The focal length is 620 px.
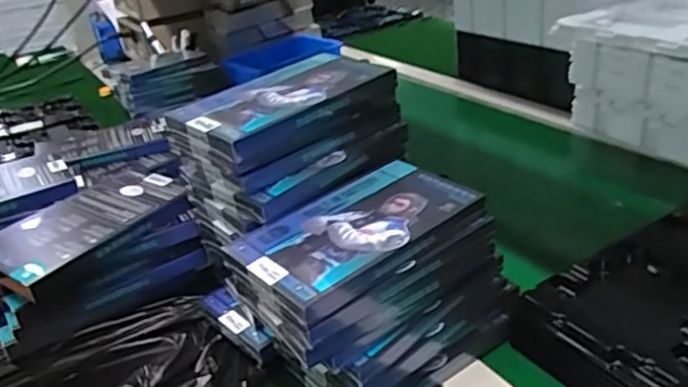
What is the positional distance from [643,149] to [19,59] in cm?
152.5

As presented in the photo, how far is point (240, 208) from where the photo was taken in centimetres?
46.1

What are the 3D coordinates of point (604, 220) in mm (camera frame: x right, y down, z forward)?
(339, 35, 802)

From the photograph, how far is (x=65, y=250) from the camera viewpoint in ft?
1.569

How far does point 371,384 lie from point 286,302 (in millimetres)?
92

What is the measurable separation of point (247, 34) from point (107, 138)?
46.0cm

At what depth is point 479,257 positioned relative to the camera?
45.2 cm

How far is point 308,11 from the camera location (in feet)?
3.890

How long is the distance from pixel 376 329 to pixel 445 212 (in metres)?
0.094

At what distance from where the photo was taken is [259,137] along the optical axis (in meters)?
0.438

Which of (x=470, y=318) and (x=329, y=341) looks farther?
(x=470, y=318)

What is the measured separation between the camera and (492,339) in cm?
49.9

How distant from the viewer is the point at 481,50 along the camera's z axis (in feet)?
3.496

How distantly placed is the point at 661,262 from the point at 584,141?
15.38 inches

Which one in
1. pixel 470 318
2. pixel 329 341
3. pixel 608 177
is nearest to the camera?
pixel 329 341

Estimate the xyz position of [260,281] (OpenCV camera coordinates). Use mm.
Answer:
(-53, 56, 392)

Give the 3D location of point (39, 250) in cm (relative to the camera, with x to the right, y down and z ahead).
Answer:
(-24.0, 4.5, 48.7)

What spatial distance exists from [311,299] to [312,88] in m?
0.192

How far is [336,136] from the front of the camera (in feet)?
1.630

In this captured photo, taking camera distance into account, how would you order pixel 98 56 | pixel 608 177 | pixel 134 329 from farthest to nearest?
pixel 98 56, pixel 608 177, pixel 134 329

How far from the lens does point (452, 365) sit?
0.474m

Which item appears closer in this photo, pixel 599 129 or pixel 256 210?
pixel 256 210

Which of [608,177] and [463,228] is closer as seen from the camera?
[463,228]
